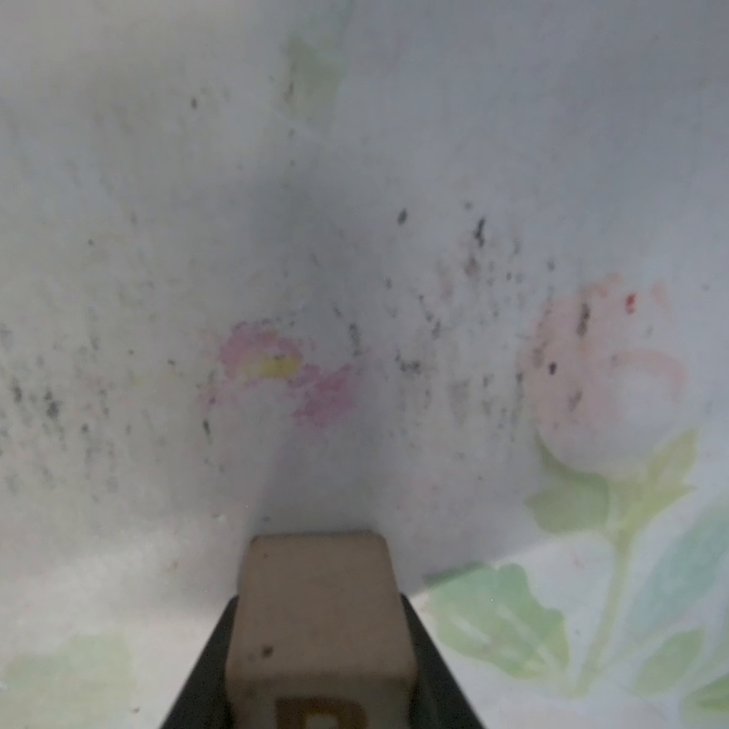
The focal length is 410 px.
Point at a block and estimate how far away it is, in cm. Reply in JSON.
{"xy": [321, 659], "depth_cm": 6.8}
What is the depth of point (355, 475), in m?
0.088
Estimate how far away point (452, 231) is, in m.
0.074
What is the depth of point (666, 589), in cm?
10.7
